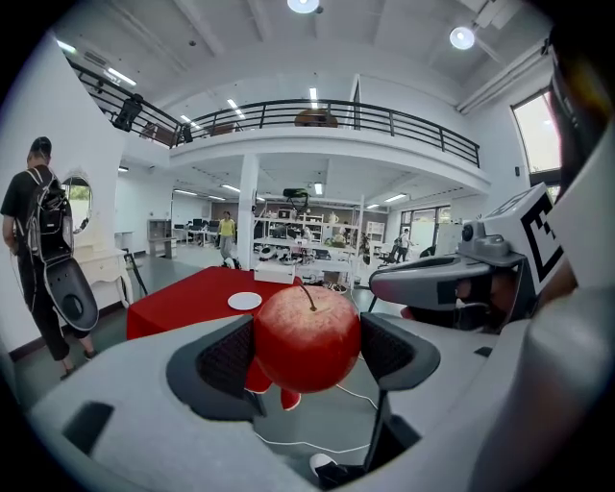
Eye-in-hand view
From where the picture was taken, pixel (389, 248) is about 18.3 feet away.
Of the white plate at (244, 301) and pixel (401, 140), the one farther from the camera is pixel (401, 140).
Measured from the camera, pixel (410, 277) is 0.3 feet away.
